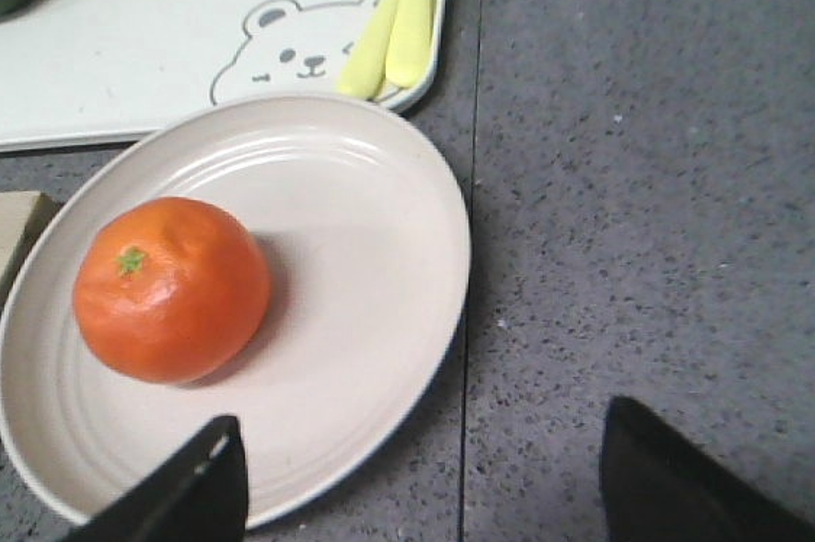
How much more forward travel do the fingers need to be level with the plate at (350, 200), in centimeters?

Around 21.1 centimeters forward.

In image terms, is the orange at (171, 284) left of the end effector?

yep

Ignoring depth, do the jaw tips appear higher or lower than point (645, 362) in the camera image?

The jaw tips are lower in the camera image.

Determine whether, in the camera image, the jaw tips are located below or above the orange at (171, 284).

The jaw tips appear below the orange at (171, 284) in the camera image.

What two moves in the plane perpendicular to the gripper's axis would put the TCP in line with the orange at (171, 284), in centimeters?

Shift 9.0 centimeters to the left and 2.4 centimeters down.

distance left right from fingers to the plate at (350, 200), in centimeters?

Should be 3.5 centimeters to the left.

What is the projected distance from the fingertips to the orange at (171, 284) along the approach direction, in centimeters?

13.4 centimeters along the approach axis.

